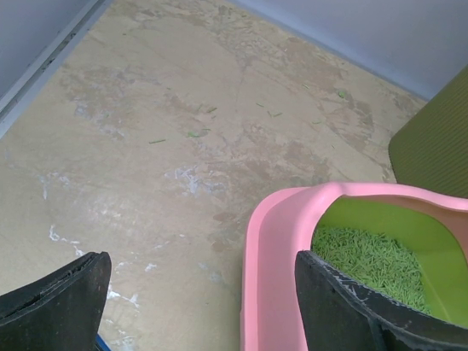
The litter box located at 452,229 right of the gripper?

Yes

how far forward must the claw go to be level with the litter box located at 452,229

Around 16.4 cm

